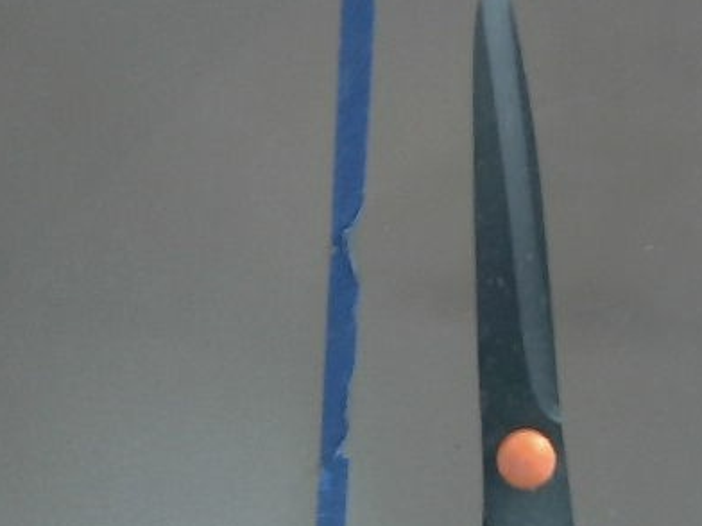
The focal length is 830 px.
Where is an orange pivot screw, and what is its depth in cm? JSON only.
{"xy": [527, 455], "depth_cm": 14.3}
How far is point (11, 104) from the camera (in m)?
0.239
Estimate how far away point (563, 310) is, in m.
0.271
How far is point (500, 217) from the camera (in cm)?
14.2
